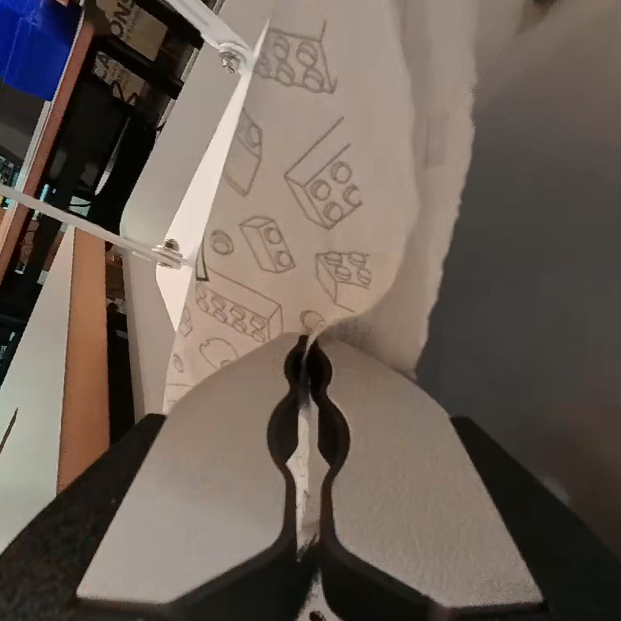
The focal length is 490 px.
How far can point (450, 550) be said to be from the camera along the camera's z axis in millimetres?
67

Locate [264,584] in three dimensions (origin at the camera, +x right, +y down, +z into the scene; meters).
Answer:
(-0.007, 0.040, 0.065)

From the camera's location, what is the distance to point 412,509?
0.240 feet

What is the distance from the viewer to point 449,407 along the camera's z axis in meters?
0.144

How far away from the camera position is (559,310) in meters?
0.130

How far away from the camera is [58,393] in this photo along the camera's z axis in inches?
13.58

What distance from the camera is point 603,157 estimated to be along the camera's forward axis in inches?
5.38

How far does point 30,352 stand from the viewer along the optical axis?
51.1 cm

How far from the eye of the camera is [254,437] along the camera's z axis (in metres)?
0.087

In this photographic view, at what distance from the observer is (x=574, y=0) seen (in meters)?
0.164

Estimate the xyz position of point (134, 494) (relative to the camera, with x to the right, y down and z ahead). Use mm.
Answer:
(-28, 30, 75)
